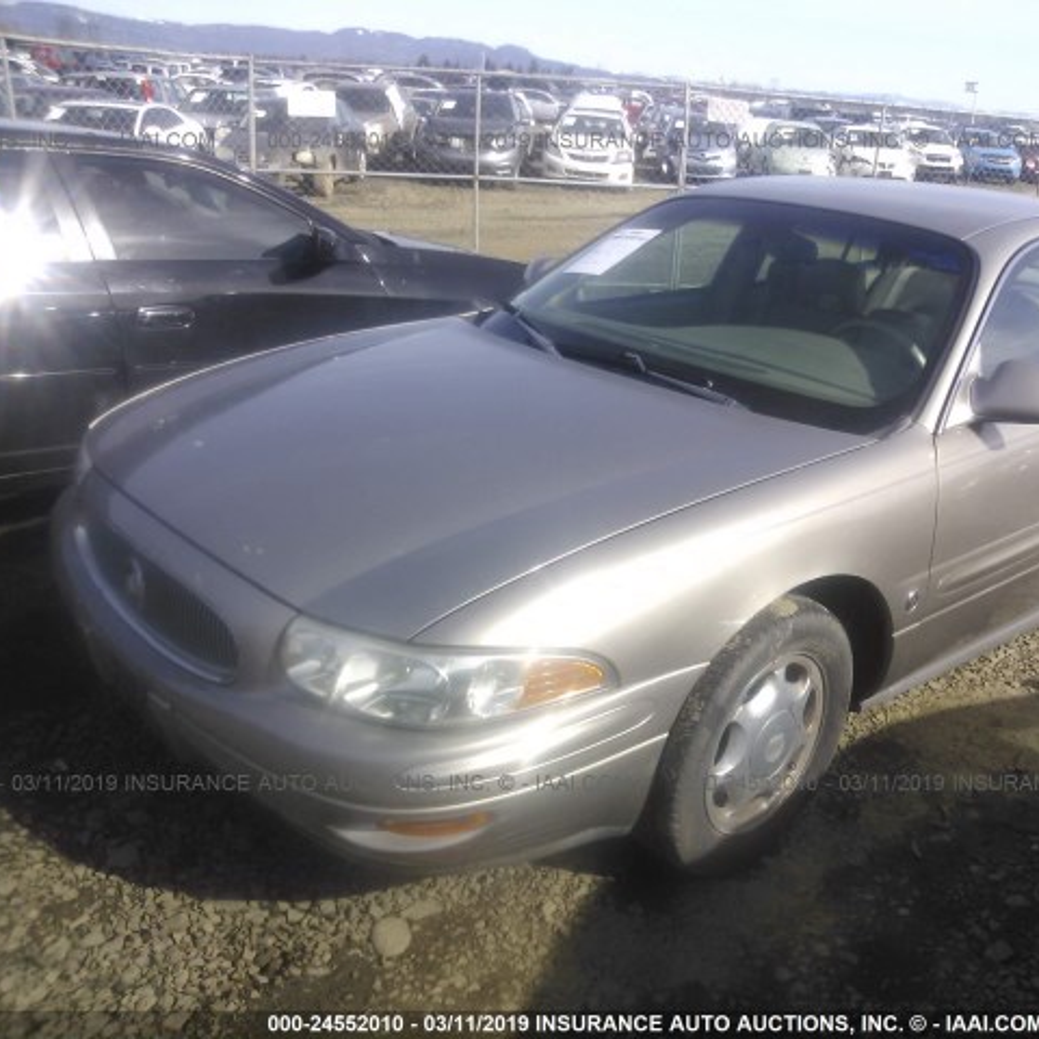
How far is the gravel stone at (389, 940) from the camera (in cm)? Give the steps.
Endpoints: (391, 915), (391, 959)
Physical size ~ 9.7 cm
Size in the image = 959 - 915 = 44 px
Focal length ~ 1140 px
Distance = focal length * physical size / size in the image = 1140 * 9.7 / 44 = 251.3 cm
